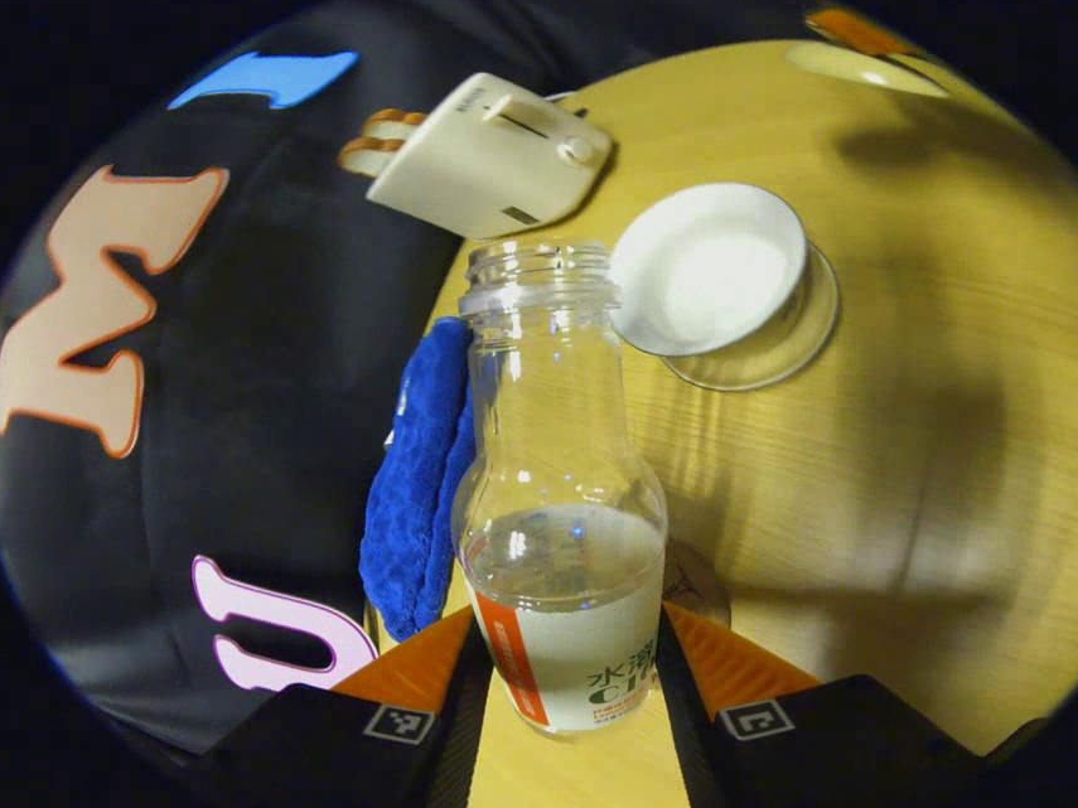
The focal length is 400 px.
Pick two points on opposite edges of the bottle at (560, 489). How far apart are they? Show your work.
Real size ≈ 5.0 cm
Endpoints: (459, 489), (661, 489)
Size in pixels = 661 - 459 = 202 px
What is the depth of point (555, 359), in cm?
8.2
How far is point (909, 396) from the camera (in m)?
0.114
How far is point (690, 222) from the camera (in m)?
0.143
